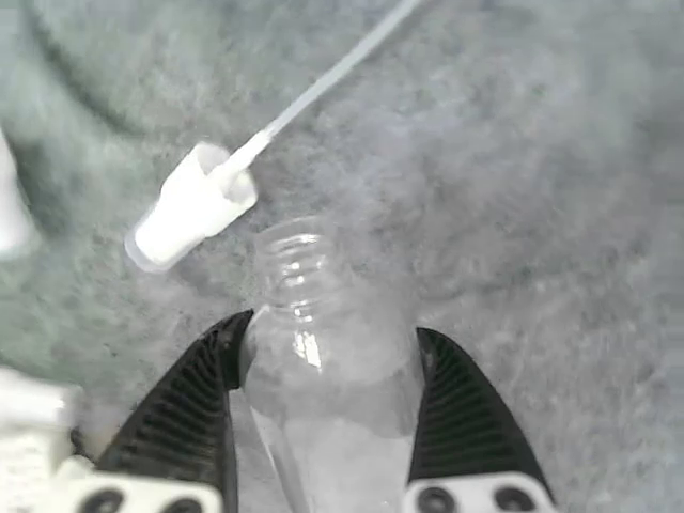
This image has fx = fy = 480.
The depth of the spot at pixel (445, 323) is 0.181m.
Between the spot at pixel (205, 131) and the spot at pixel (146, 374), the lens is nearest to the spot at pixel (205, 131).
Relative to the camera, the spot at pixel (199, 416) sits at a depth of 0.096m.
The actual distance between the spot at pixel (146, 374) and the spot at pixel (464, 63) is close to 0.169m.
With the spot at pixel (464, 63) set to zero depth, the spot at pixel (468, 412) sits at -0.045m.
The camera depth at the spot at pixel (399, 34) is 0.140m.
